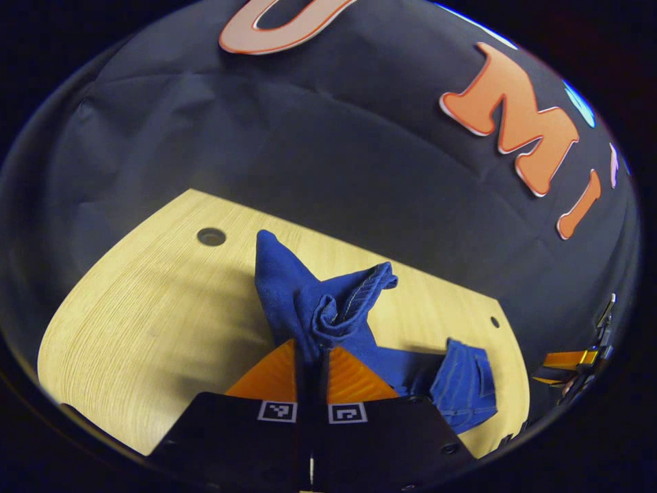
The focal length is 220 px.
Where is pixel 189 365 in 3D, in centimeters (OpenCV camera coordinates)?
(-15.7, 15.6, 18.0)

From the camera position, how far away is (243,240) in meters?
0.402

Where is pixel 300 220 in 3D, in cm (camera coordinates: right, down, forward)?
(-6.6, -7.0, 50.2)

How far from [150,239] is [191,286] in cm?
14.6

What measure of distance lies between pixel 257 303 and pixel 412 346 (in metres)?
0.285

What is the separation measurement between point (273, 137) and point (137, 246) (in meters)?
0.338

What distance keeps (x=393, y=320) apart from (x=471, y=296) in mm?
397

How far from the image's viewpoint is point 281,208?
48.6 centimetres

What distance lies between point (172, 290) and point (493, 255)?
739 millimetres

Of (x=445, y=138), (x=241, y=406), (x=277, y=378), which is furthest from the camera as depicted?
(x=445, y=138)

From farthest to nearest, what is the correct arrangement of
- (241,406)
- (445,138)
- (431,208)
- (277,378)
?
(431,208), (445,138), (277,378), (241,406)

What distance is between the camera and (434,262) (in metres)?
0.546

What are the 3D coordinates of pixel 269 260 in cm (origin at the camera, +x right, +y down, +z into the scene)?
(-5.1, 1.4, 18.5)

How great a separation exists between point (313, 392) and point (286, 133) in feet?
1.390

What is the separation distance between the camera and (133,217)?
0.427 meters

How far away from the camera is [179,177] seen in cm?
44.1

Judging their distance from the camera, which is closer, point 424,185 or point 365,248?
point 424,185

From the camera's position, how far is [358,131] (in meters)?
0.328

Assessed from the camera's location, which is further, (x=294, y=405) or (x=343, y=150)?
(x=343, y=150)

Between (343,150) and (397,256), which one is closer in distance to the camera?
(343,150)

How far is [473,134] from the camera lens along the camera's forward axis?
11.35 inches

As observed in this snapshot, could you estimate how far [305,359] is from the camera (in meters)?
0.118

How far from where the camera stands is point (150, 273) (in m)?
0.247
